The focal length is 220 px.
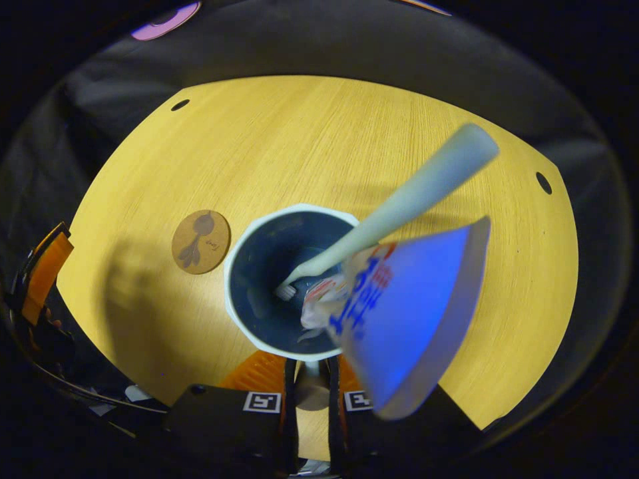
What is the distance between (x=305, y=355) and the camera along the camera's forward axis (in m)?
0.073

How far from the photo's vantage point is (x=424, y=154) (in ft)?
0.764

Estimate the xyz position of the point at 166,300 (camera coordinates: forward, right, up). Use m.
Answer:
(0.193, -0.178, -0.080)

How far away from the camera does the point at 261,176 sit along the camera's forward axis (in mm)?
236

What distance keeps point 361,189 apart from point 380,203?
26 mm

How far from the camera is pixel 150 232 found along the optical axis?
0.222 metres

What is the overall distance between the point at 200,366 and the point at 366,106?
0.457 meters

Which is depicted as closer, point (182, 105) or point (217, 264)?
point (217, 264)

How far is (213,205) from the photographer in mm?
228

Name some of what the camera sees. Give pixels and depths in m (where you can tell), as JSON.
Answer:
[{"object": "round brown coaster", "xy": [201, 241], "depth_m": 0.212}, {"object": "pale grey-green cup", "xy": [256, 326], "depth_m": 0.089}, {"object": "pale toothbrush", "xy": [409, 200]}]

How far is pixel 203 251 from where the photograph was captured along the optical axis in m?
0.209

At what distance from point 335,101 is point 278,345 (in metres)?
0.366

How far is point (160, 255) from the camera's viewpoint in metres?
0.211

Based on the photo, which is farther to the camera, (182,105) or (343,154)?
(182,105)

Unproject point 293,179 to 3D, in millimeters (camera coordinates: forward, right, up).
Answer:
(231, -28, 76)

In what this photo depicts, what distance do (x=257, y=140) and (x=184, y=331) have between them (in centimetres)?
29.0

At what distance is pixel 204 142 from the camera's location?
10.44 inches

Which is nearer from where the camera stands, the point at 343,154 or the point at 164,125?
the point at 343,154
